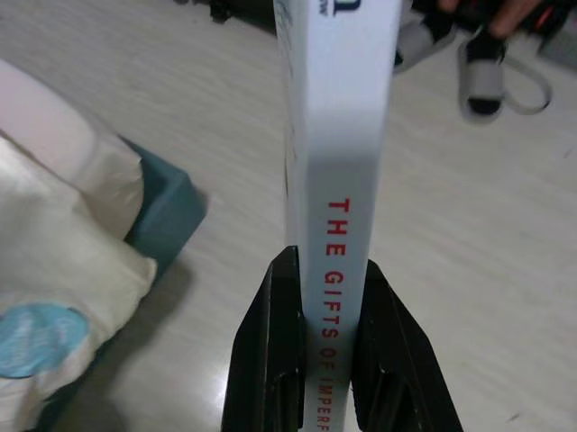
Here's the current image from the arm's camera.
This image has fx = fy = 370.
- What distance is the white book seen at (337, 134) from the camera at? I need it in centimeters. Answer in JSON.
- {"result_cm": 5.6}
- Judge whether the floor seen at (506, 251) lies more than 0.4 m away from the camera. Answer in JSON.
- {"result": true}
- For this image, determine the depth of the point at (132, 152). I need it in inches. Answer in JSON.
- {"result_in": 17.9}
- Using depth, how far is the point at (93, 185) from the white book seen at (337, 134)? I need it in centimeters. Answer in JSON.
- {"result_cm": 40.2}
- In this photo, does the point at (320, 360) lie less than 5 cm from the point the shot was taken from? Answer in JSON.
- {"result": false}
